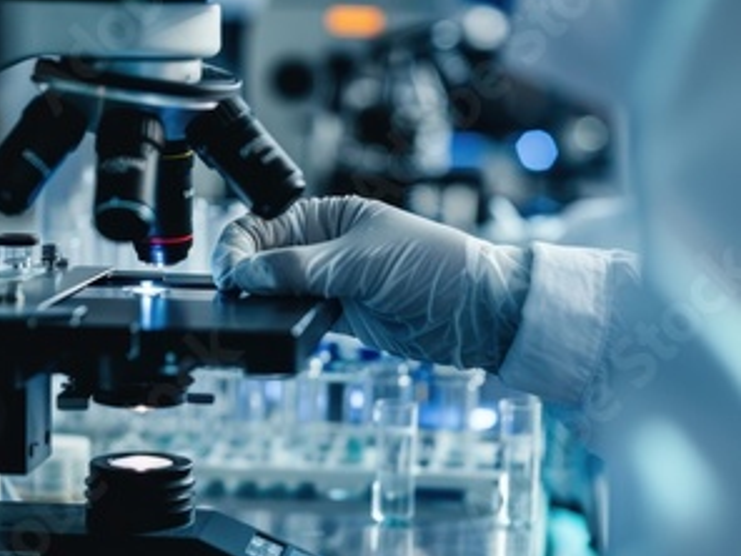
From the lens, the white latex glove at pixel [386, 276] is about 1.3 meters away.
